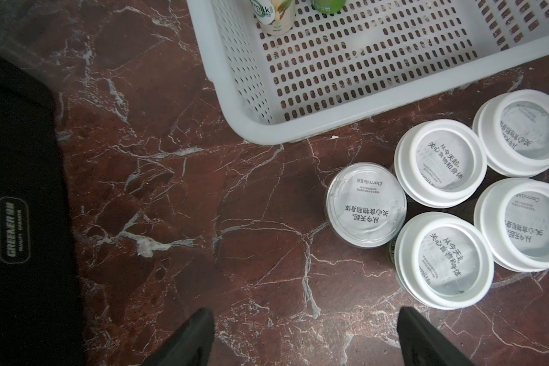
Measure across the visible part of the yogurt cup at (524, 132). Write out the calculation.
Real span ≈ 6.8 cm
Edges: (508, 93), (541, 172)
Span in the image = √((541 − 508)² + (172 − 93)²) = 86 px
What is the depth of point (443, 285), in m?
0.176
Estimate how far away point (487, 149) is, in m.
0.189
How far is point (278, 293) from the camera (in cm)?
24.0
